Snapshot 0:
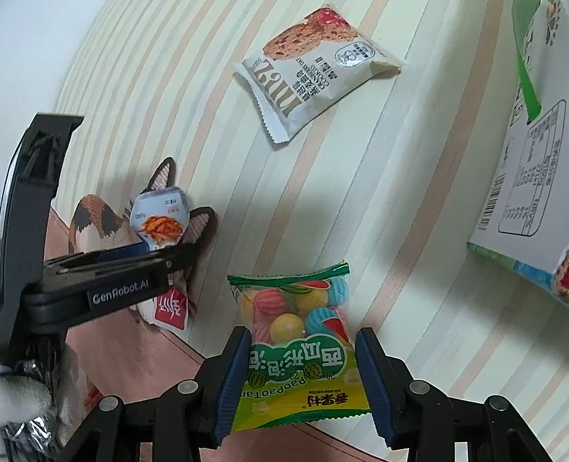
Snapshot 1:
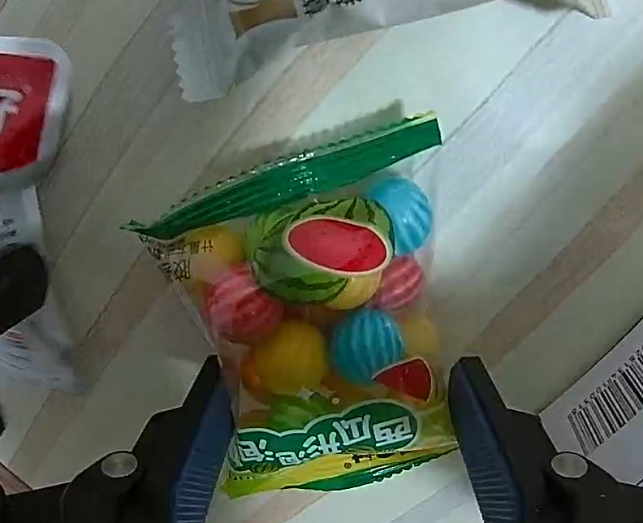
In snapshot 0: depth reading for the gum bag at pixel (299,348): 0.106 metres
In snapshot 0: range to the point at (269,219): 0.187 metres
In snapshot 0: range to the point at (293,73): 0.160 metres
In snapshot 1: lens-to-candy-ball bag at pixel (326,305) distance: 0.103 metres
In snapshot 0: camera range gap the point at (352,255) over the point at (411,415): 0.112 metres
